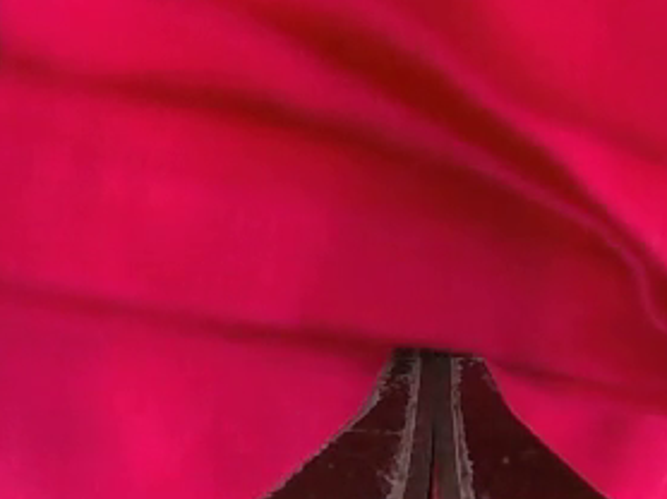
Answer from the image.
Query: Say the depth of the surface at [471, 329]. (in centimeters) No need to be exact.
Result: 15 centimeters.
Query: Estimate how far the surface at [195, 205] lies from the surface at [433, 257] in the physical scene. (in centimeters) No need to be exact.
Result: 4 centimeters.
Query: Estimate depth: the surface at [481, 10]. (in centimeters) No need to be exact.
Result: 14 centimeters.
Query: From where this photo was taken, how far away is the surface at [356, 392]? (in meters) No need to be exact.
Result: 0.15 meters.
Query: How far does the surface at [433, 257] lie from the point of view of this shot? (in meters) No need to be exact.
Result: 0.15 meters.
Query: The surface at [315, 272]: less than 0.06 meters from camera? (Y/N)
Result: N.
